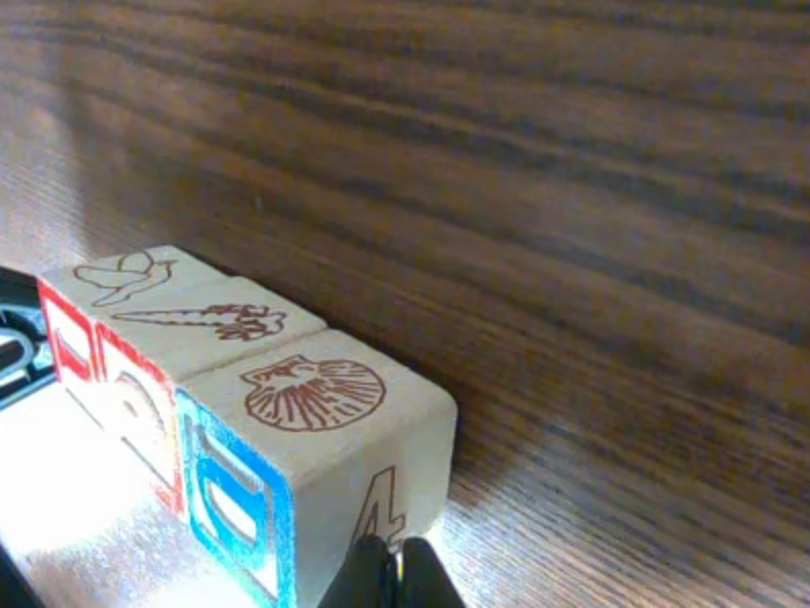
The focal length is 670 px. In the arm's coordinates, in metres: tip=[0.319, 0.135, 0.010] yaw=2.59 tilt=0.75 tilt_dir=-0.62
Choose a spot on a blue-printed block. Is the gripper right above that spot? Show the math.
Blue-printed block: at (287, 457)
Where the gripper would land: (474, 503)
Error right in the picture: about -0.008 m
Error up in the picture: about 0.020 m
Picture right, in the arm's axes = (cos(yaw), sin(yaw)) = (cos(2.59), sin(2.59)) = (-0.852, 0.524)
Picture up, in the arm's axes = (-sin(yaw), cos(yaw)) = (-0.524, -0.852)
Move = error right * picture right + error up * picture up = -0.008 * (-0.852, 0.524) + 0.020 * (-0.524, -0.852) = (-0.004, -0.021) m
Goal = tip + move = (0.319, 0.135) + (-0.004, -0.021) = (0.315, 0.114) m
Distance to move = sqrt((-0.004)^2 + (-0.021)^2) = 0.021 m
Lined up (within 0.02 m)? 0.021 >= 0.02, so no
